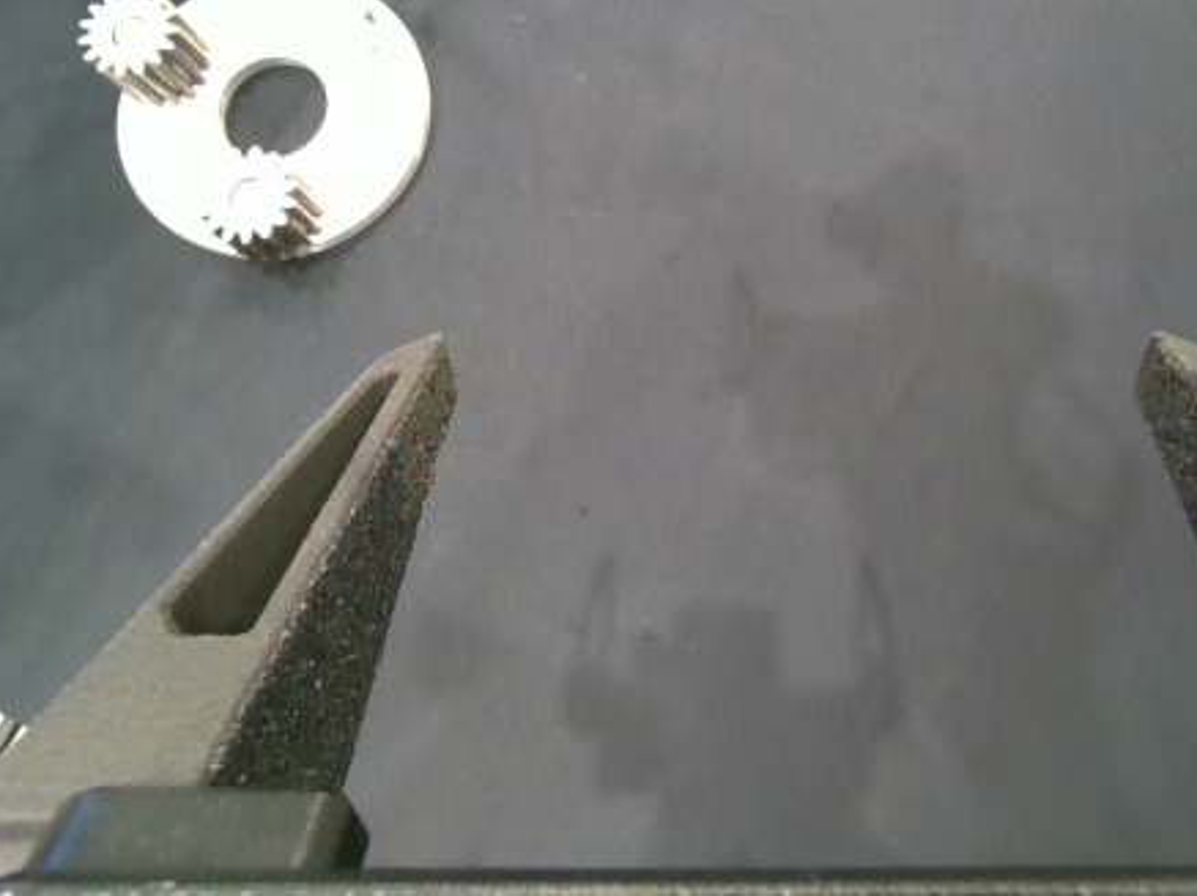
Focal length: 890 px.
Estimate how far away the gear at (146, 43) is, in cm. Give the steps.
Physical span ≈ 4.0 cm
Opposite edges: (115, 80), (175, 10)
Span in the image = √((175 − 115)² + (80 − 10)²) = 92 px
Depth = focal length × physical span / span in the image = 890 × 4.0 / 92 = 38.7 cm
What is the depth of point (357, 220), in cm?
38.4
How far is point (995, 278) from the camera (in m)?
0.385
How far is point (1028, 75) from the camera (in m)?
0.402
